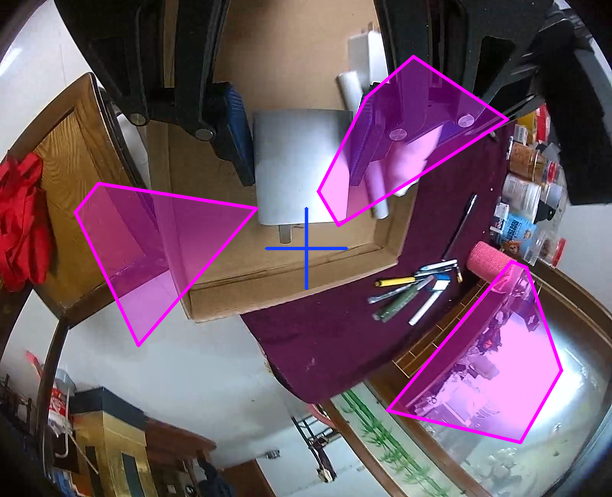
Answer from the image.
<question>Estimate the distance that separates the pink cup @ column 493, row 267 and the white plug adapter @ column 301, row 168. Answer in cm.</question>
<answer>51.5</answer>
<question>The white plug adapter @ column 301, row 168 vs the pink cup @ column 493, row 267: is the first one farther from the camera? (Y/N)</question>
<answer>N</answer>
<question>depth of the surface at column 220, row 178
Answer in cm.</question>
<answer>14.4</answer>
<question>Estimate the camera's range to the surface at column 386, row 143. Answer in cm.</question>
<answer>8.3</answer>
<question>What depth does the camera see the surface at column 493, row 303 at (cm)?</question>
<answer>93.4</answer>
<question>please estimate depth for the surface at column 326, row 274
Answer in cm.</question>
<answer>19.7</answer>
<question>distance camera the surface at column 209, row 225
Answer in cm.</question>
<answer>15.4</answer>
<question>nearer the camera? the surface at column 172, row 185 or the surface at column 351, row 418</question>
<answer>surface at column 172, row 185</answer>
